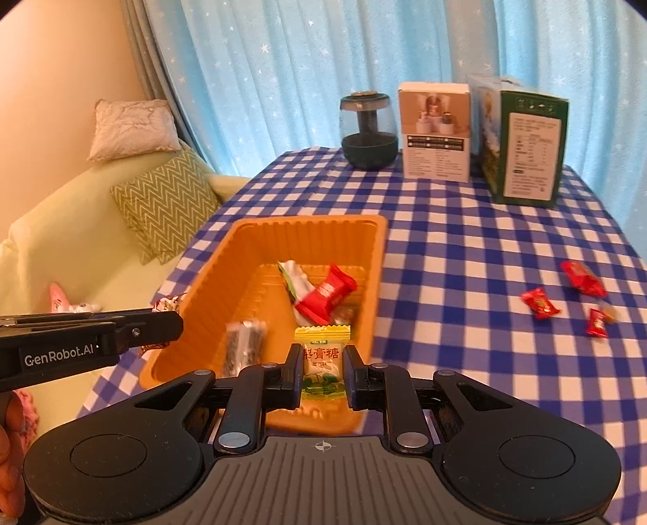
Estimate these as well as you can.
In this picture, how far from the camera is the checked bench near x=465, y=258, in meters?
around 0.381 m
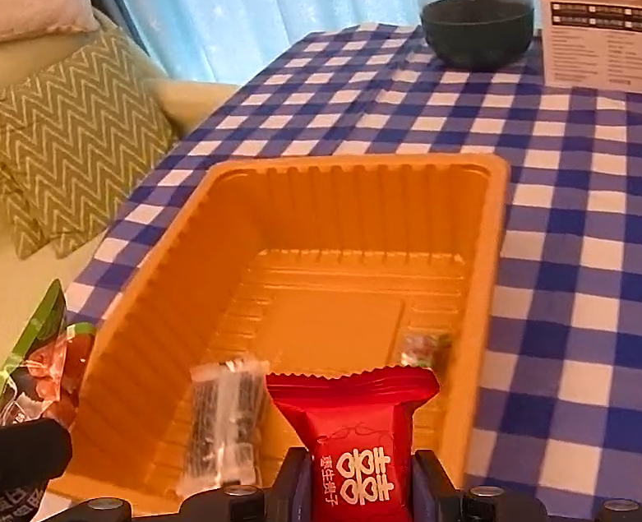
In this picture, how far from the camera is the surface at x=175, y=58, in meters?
around 1.470 m
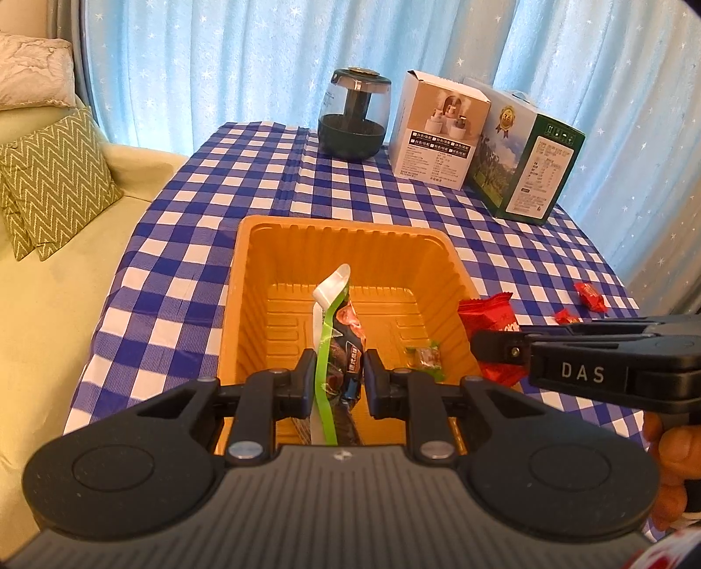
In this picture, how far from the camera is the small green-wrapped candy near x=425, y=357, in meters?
around 0.280 m
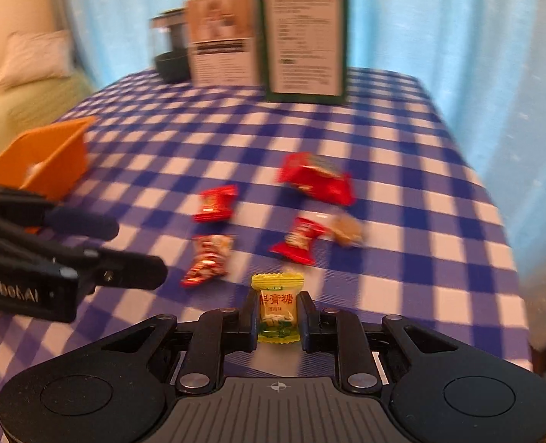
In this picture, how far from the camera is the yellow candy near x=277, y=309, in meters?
around 0.132 m
